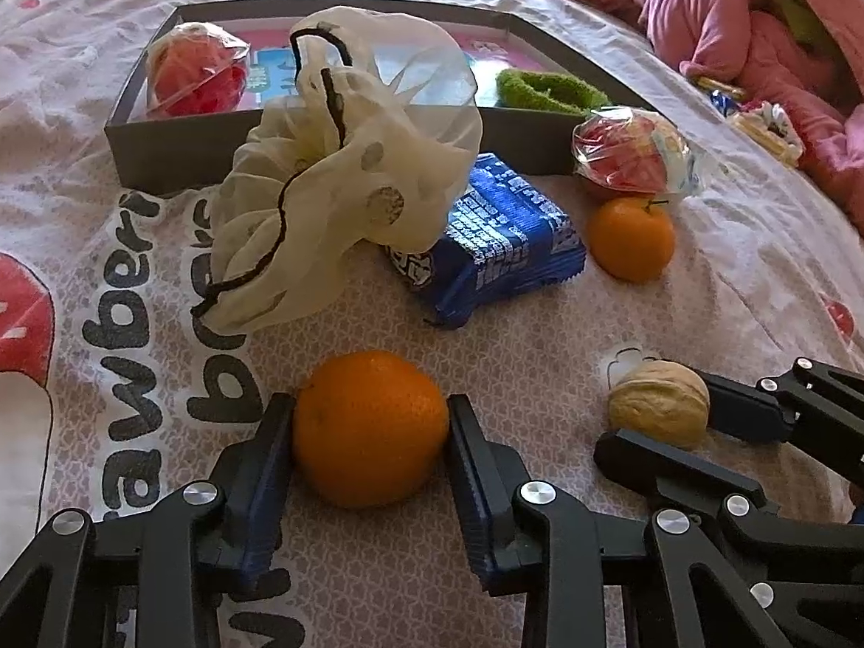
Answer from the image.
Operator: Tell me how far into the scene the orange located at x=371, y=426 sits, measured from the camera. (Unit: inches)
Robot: 3.8 inches
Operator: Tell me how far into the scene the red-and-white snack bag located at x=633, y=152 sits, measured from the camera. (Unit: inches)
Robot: 6.5 inches
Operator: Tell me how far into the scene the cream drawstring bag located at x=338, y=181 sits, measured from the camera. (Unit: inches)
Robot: 3.7 inches
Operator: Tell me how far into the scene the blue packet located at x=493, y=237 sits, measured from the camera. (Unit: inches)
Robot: 5.3 inches
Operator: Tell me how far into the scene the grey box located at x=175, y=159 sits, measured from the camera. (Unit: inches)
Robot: 6.5 inches
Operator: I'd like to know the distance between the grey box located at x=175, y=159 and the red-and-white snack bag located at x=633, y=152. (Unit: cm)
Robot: 19.0 centimetres
